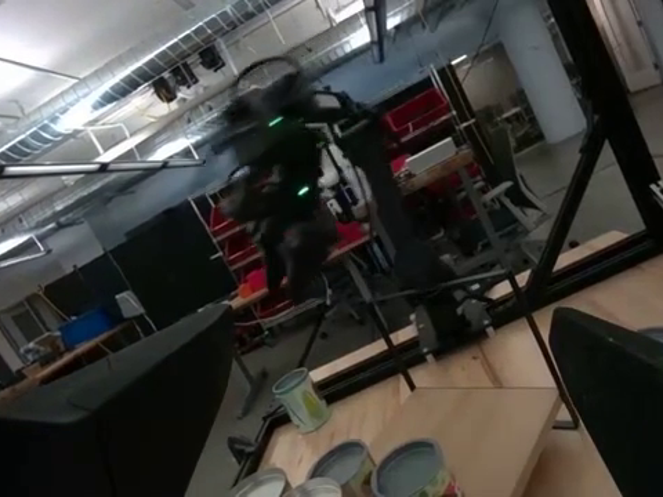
What depth does the camera see the spot at pixel (37, 61) at in metres? Just the number. 3.78
Tell me how far into the scene the spot at pixel (546, 261) sits, measured from the camera. Give it in metres. Just the number. 0.72
Could you check which is nearer to the camera, the spot at pixel (542, 274) or the spot at pixel (119, 456)? spot at pixel (119, 456)
Need depth of the spot at pixel (361, 283) from the camera. Give it in metres. Just the number. 3.46
